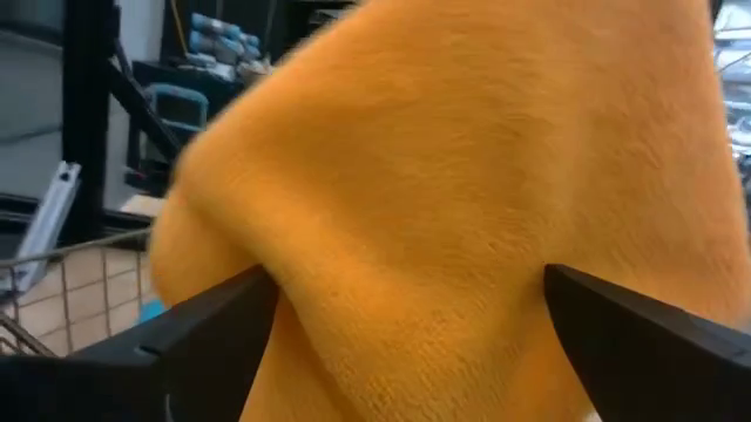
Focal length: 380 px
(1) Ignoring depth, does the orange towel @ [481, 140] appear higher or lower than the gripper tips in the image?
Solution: In the image, the orange towel @ [481, 140] appears higher than the gripper tips.
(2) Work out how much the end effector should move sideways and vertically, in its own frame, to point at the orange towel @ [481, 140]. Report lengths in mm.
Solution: Shift 18mm right and 38mm up.
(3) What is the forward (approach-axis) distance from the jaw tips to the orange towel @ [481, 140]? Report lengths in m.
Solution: Still 0.010m.
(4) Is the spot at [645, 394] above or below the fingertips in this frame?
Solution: The spot at [645, 394] appears below the fingertips in the frame.
